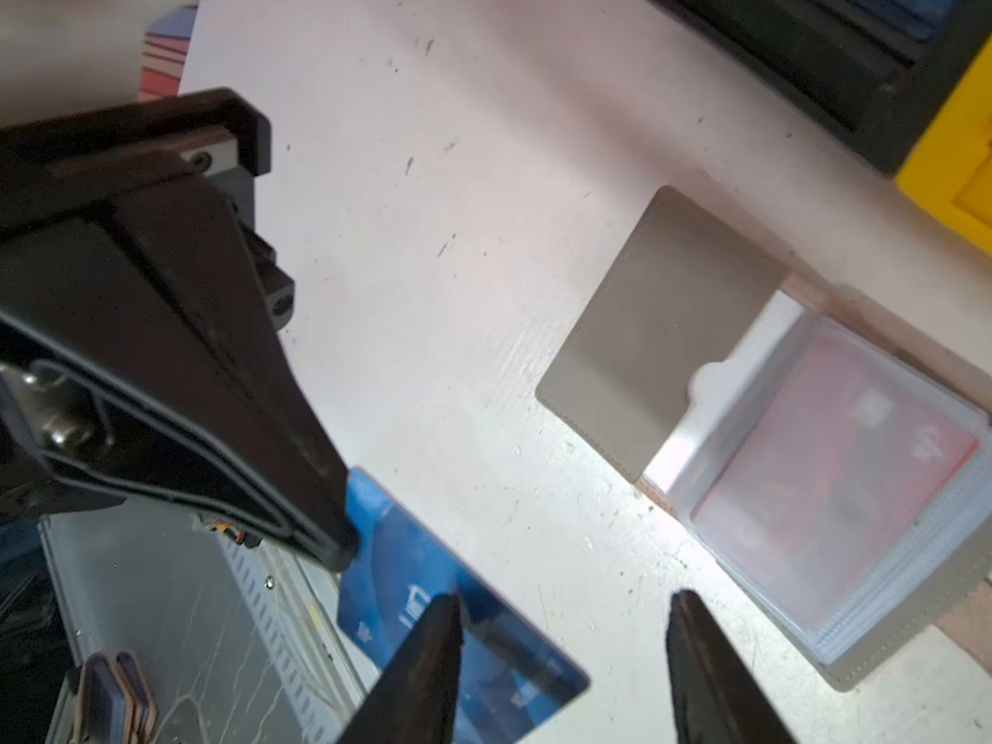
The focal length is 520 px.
A crop window starts centred on the image; to bring it closer to the grey card holder located at [689, 283], should it slide left or right?
Answer:
right
If you stood beside the camera facing the same way as the lens, which side is the grey card holder located at [689, 283] on, left or right?
Answer:
right
